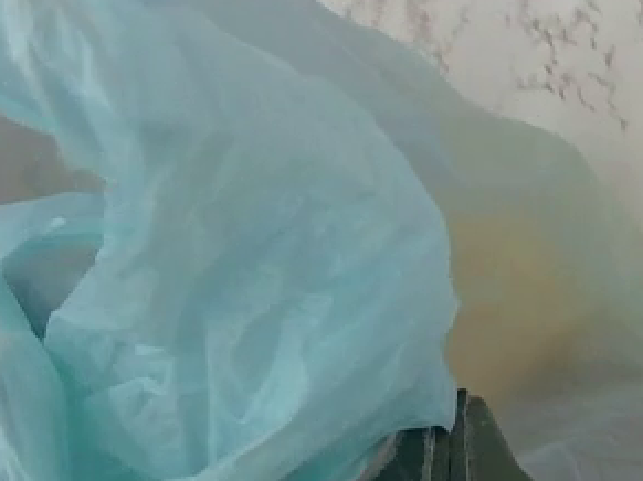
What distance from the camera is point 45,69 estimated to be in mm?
159

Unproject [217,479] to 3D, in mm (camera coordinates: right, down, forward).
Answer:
(-16, 38, 140)

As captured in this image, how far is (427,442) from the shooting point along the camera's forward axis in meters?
0.116

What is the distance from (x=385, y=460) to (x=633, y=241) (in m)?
0.214

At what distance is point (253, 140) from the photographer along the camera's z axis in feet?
0.508

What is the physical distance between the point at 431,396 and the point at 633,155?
20.5 centimetres

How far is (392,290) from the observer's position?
150 millimetres

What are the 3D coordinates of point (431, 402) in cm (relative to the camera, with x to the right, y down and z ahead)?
(1.9, 2.8, 14.8)

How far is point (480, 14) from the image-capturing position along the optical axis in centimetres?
38.5

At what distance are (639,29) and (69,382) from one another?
10.95 inches

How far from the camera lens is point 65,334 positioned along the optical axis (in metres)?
0.148

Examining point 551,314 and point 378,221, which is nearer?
point 378,221

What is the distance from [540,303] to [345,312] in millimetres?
153

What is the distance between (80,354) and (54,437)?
0.015m

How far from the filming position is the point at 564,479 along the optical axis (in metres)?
0.259

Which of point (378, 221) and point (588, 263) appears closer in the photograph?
point (378, 221)

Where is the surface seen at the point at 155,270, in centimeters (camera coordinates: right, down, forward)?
(-2.7, 0.5, 14.9)

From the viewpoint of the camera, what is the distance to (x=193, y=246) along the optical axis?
0.151 meters

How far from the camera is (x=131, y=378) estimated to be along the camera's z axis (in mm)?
150

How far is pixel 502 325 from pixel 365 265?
146 millimetres
